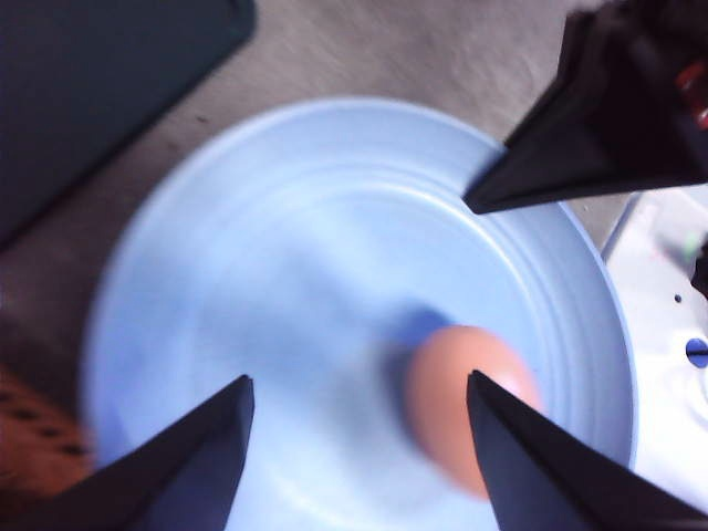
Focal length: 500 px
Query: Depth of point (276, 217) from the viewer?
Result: 8.0 inches
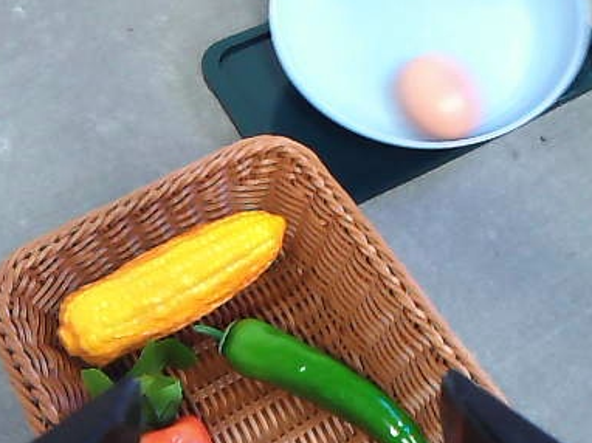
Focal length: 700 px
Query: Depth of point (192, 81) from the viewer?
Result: 20.6 inches
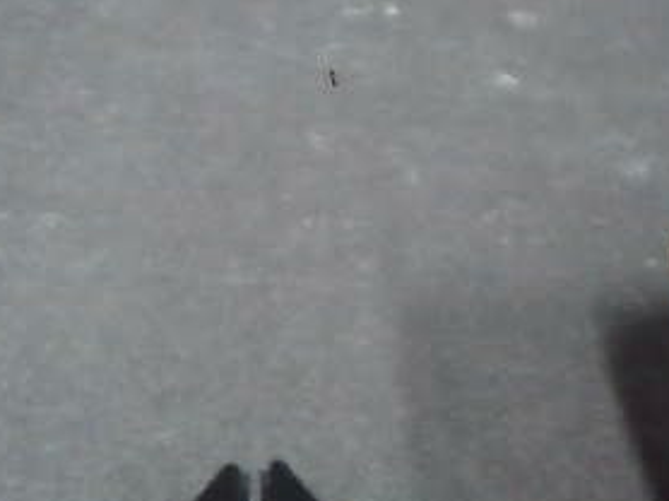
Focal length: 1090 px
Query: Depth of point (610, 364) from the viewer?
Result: 13.4 inches
